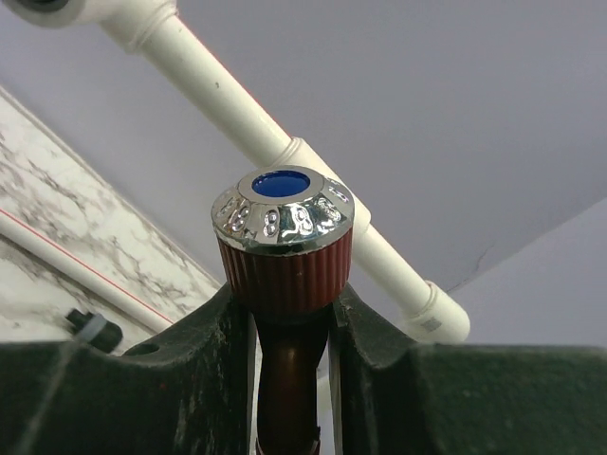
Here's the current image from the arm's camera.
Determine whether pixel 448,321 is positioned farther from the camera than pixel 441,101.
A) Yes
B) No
B
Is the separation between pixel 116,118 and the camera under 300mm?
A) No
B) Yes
A
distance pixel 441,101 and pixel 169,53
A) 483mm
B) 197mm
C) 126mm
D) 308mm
A
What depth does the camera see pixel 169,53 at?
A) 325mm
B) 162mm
B
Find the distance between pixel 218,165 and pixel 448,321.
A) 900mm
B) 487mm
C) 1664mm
B
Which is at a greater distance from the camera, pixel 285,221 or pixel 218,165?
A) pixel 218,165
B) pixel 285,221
A
